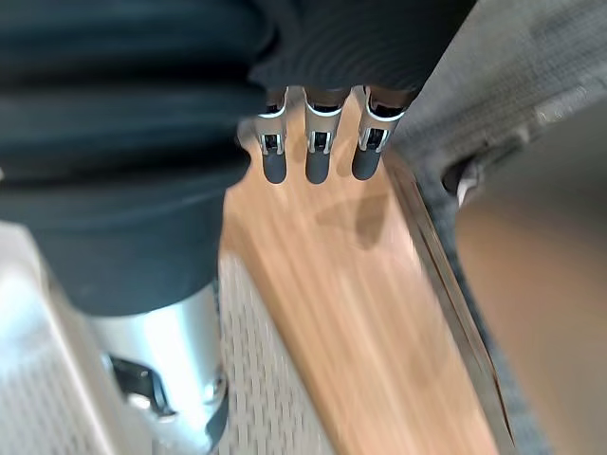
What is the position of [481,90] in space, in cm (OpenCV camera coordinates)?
(35.8, -28.6, 55.0)

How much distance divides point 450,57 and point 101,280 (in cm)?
71.2

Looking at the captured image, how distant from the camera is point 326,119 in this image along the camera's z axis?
0.430 ft

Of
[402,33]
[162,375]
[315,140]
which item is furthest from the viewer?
[315,140]

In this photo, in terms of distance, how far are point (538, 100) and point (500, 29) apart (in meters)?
0.152

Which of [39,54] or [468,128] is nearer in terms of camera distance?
[39,54]

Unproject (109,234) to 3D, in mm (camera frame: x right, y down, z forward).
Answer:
(-39, -1, 60)

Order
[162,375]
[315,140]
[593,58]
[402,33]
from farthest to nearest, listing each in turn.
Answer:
1. [593,58]
2. [315,140]
3. [162,375]
4. [402,33]

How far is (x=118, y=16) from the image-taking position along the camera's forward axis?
0.129 ft

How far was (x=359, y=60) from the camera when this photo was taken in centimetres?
6.4

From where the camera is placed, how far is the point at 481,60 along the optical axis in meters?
0.546

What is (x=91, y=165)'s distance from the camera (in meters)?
0.051

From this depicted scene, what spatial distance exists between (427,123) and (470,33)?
181mm

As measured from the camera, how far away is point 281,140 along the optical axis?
142 millimetres

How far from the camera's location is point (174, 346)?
0.091 metres

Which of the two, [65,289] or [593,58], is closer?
[65,289]

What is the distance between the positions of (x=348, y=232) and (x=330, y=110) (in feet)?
0.339

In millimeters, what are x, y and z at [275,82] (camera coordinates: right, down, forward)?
(-4, -34, 63)

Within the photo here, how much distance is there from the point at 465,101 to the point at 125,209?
67.7 cm

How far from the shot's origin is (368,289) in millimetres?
215

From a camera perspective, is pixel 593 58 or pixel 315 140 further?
pixel 593 58

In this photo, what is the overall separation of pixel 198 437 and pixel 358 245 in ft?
0.496

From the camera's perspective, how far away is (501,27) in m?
0.530
